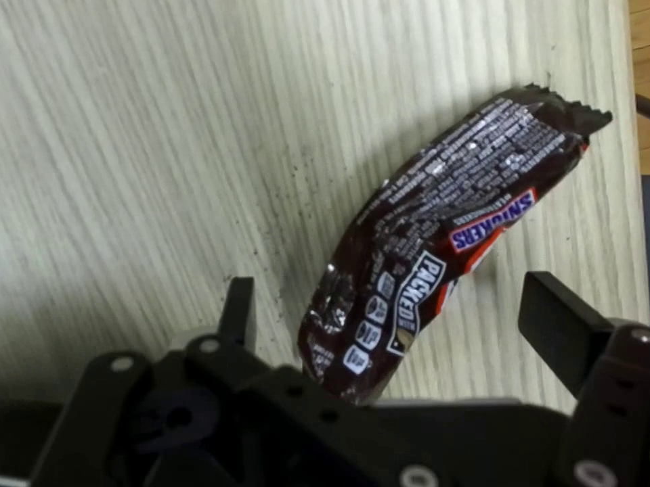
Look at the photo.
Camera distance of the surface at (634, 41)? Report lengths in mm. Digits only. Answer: 881
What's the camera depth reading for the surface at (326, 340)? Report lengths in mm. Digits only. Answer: 161
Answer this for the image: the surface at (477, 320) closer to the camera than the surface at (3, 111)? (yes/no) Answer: No
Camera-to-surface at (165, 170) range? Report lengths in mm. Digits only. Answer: 162
